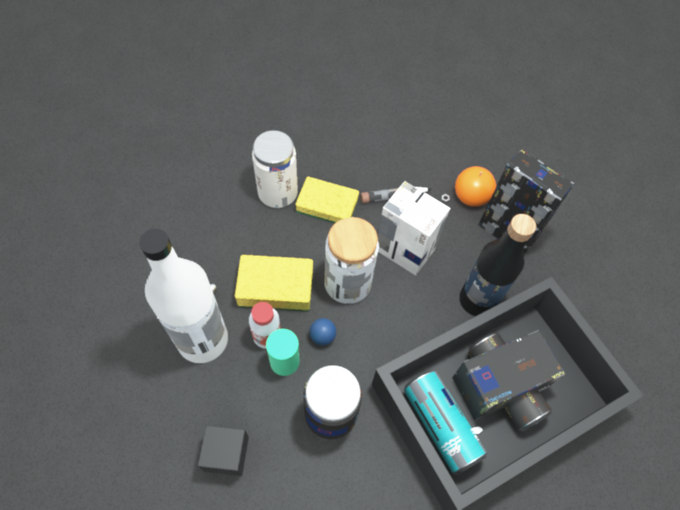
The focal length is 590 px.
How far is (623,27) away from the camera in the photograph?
123.5cm

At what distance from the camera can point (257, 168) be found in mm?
911

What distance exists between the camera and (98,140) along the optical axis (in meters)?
1.050

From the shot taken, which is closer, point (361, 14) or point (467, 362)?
point (467, 362)

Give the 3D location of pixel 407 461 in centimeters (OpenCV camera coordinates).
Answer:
(9.3, 28.4, 81.5)

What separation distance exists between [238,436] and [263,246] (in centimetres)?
31.4

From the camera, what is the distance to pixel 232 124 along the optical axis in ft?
3.536

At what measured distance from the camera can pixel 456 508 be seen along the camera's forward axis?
721 mm

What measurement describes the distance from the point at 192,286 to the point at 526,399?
469mm

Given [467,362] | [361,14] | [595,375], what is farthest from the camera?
[361,14]

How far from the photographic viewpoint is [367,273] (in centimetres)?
83.9

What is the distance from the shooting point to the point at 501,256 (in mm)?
776

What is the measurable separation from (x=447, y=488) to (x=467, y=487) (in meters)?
0.084

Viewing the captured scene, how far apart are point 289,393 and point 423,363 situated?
0.199 metres

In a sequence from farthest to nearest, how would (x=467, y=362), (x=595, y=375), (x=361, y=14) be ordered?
(x=361, y=14)
(x=595, y=375)
(x=467, y=362)

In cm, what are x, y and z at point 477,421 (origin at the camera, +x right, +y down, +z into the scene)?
(19.5, 23.6, 84.1)

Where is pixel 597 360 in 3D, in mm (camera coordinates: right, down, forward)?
(362, 149, 833)

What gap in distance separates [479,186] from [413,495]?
19.08 inches

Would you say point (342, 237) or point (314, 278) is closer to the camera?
point (342, 237)

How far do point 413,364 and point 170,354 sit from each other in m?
0.356

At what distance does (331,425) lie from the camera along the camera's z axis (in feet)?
2.429

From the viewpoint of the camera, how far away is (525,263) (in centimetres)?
96.6

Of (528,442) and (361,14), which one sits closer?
(528,442)
